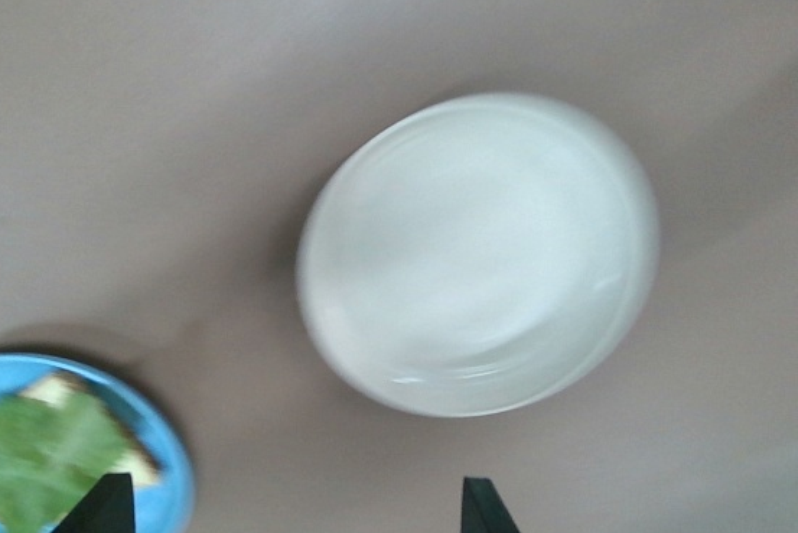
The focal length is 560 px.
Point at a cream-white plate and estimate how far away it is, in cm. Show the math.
Pixel: (478, 250)
Edge pixels: (304, 313), (651, 197)
Span in pixels = √((651 − 304)² + (313 − 197)²) = 366 px
True span ≈ 21.8 cm
Depth = focal length × true span ÷ span in pixels = 560 × 21.8 ÷ 366 = 33.4 cm
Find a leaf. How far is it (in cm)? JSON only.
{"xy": [23, 457], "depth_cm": 37.6}
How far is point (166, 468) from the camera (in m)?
0.400
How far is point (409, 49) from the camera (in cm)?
29.6
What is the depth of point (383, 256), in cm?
34.0
